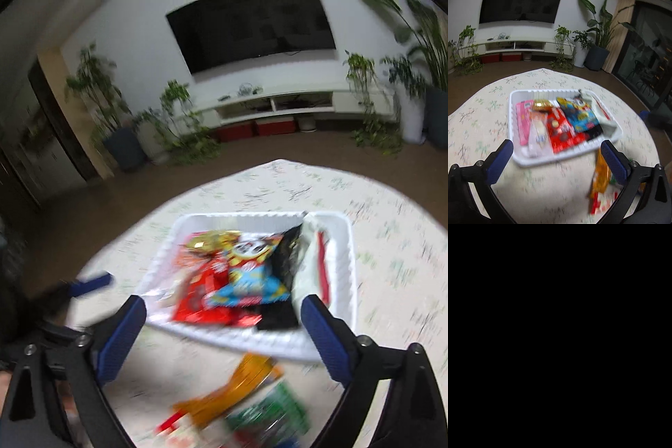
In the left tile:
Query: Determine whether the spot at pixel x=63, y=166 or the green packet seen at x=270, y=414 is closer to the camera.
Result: The green packet seen at x=270, y=414
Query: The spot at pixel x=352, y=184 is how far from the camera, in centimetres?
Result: 34.2 centimetres
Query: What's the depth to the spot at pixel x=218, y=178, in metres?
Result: 1.471 metres
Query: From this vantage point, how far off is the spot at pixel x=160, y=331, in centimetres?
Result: 25.0 centimetres
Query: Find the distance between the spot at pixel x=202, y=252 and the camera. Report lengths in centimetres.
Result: 28.1 centimetres
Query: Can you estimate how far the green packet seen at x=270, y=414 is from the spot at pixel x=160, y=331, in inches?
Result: 7.0 inches
